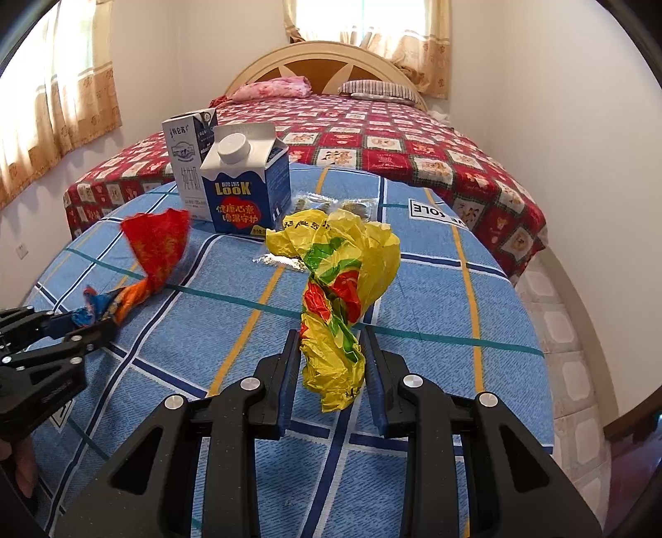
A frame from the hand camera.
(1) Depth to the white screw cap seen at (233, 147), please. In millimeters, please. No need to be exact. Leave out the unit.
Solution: 198
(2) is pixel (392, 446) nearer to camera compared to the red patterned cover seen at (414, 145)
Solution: yes
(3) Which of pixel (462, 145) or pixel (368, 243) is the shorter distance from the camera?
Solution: pixel (368, 243)
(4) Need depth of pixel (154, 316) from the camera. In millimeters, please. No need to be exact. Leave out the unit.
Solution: 172
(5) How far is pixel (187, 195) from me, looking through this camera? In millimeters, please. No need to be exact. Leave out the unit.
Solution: 259
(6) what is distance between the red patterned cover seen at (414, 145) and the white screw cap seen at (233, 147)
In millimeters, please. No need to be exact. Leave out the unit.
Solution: 462
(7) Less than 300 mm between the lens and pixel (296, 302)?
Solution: yes
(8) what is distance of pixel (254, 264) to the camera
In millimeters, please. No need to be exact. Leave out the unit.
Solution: 216
